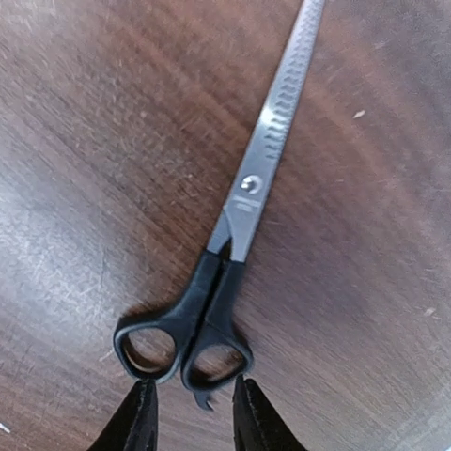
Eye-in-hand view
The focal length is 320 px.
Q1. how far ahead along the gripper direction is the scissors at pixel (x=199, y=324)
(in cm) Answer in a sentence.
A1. The remaining forward travel before the fingers are even with the scissors at pixel (x=199, y=324) is 2.5 cm.

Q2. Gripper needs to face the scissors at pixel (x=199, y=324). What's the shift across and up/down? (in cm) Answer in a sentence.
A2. Aligning the claw with the scissors at pixel (x=199, y=324) in the end effector's frame takes 0.2 cm right and 0.8 cm up.

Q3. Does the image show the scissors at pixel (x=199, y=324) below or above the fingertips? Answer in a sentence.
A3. In the image, the scissors at pixel (x=199, y=324) is above the fingertips.

